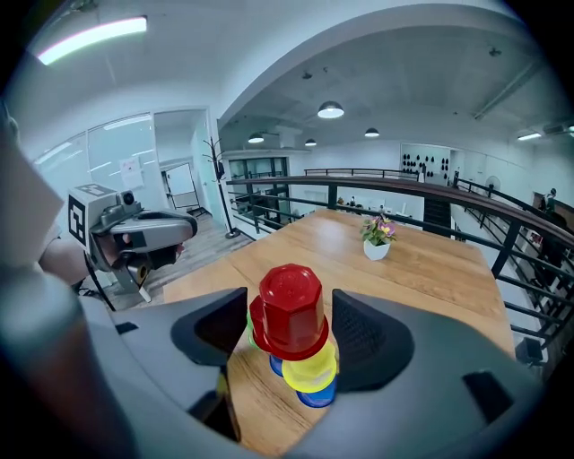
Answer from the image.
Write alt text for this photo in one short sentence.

A gripper holds colorful plastic cups above a wooden table in a bright room with a railing.

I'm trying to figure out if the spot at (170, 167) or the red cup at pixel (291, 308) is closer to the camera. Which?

The red cup at pixel (291, 308)

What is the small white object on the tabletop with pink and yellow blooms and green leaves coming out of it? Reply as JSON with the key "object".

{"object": "flower pot"}

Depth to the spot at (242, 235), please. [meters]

2.46 m

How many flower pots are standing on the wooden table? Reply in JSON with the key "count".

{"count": 1}

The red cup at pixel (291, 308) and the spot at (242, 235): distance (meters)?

2.54 m

